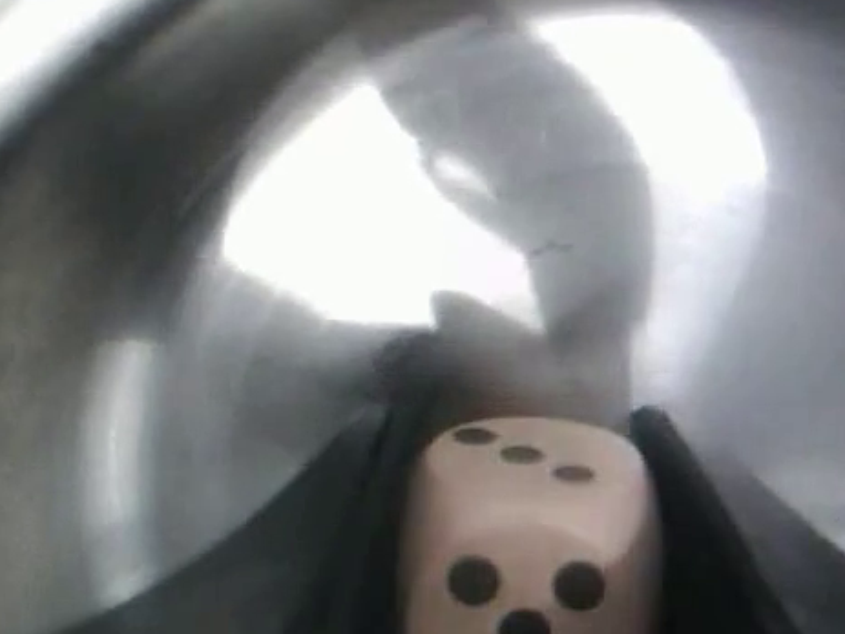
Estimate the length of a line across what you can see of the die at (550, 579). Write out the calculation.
Physical size ~ 2.2 cm
Edges: (399, 571), (660, 586)
Apparent size = sqrt((660 - 399)**2 + (586 - 571)**2) = 261 px
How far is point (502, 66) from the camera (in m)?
0.115
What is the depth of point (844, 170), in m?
0.118
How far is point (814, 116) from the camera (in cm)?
11.6
